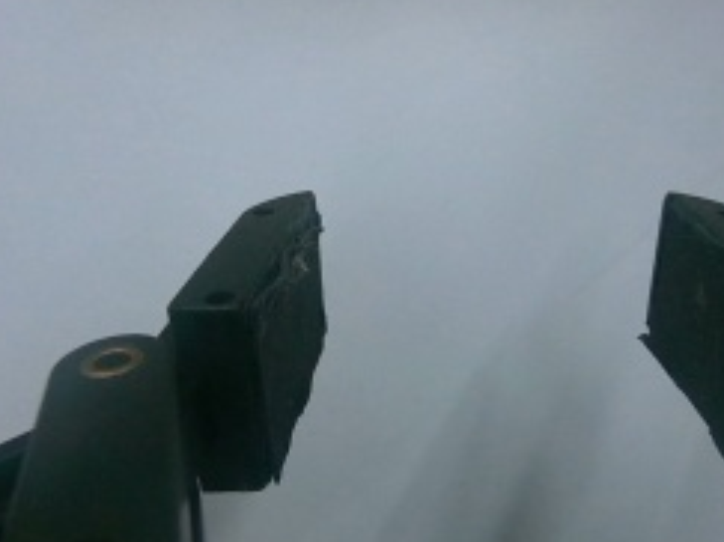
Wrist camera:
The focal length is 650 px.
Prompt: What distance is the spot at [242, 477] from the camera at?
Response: 8.2 centimetres

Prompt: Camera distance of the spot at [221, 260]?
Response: 8.8 centimetres

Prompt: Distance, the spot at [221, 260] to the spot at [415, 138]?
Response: 10.7 centimetres

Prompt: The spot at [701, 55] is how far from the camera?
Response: 18.9 centimetres

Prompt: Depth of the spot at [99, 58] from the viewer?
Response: 21.6 centimetres

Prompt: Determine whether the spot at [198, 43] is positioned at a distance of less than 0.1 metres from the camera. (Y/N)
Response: N

